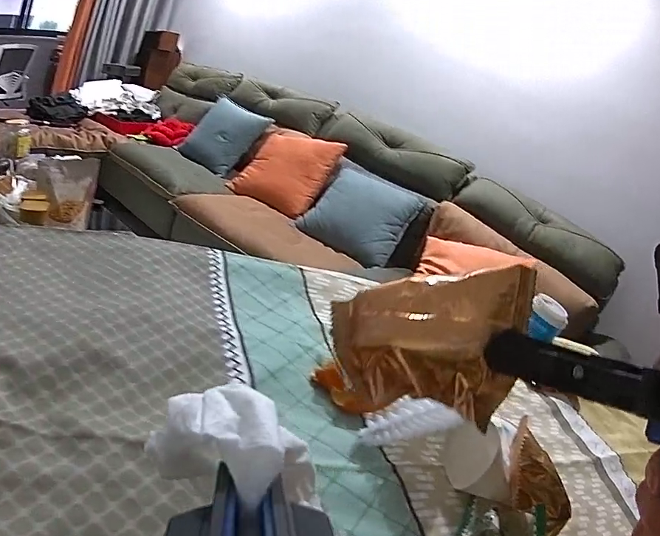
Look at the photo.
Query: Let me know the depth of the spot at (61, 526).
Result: 5.5 inches
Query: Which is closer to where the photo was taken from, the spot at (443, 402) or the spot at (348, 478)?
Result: The spot at (443, 402)
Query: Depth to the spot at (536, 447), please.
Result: 10.2 inches
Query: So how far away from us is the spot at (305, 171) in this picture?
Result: 75.0 inches
